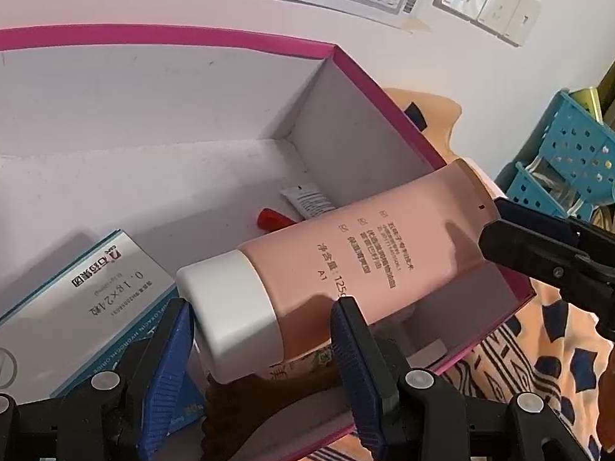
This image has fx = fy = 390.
(1) Checking: how far is the pink box from my camera right now? Round it. Don't use digits.
Solution: twenty-four centimetres
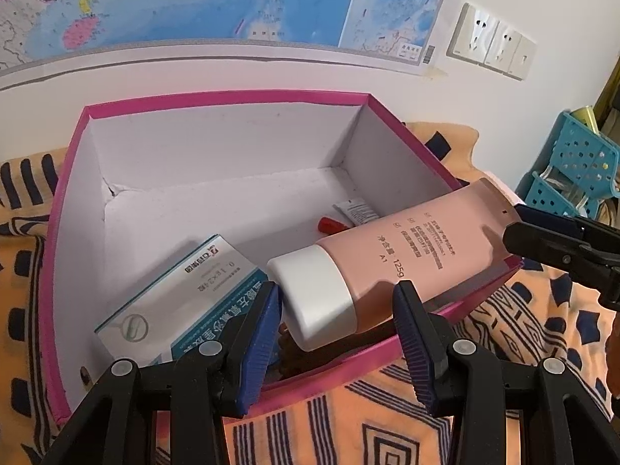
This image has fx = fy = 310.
(2) Checking: how far is the pink box from my camera right now? Round it. Don't use digits.
Solution: twenty-seven centimetres
